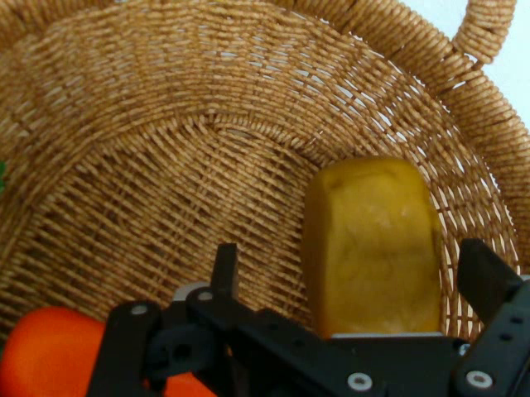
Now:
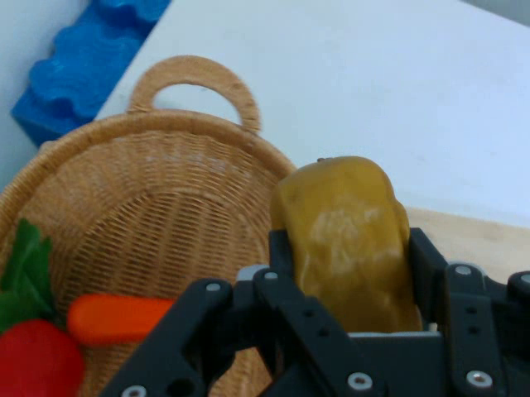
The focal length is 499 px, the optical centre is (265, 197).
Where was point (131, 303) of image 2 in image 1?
hidden
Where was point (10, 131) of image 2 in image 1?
out of view
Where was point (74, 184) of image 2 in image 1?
[74, 69]
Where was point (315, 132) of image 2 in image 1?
[507, 86]
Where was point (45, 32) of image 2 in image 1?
out of view
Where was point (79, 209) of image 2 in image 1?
[75, 120]
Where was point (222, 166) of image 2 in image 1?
[356, 108]
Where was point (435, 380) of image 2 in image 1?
on the gripper
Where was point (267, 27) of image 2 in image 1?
out of view
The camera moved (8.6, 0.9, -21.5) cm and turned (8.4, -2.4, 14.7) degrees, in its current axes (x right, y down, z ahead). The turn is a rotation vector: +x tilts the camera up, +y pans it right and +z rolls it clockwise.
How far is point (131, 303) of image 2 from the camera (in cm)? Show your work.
Same point in image 1: hidden, so can't triangulate
Depth by eye ≈ 40.2 cm
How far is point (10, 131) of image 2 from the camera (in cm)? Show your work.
Same point in image 1: out of view, so can't triangulate
Depth by eye ≈ 61.9 cm
